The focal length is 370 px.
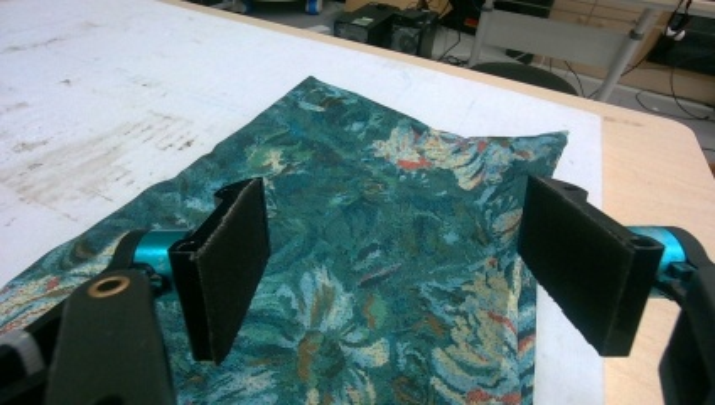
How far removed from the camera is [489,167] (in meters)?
0.261

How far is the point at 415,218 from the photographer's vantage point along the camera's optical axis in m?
0.231

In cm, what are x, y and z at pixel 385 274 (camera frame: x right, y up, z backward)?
(1.6, -4.0, -20.3)

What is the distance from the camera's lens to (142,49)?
1.421 ft

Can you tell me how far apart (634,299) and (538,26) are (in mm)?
1896

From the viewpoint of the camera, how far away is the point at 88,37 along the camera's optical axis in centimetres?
44.9

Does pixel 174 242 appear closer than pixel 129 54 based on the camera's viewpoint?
Yes

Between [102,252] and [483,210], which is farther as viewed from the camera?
[483,210]

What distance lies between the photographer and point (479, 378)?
0.156 m

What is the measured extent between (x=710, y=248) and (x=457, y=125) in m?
0.214

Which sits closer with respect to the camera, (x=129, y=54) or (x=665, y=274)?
(x=665, y=274)

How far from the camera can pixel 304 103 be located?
302mm

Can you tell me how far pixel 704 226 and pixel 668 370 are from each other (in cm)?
31.7

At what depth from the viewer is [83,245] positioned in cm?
19.8

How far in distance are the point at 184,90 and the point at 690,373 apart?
0.404 metres

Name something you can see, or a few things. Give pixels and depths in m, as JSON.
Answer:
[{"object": "cloth", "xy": [380, 253], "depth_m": 0.212}]

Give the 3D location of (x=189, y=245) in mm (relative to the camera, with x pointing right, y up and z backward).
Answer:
(-32, -8, -71)

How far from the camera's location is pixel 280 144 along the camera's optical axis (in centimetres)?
27.8
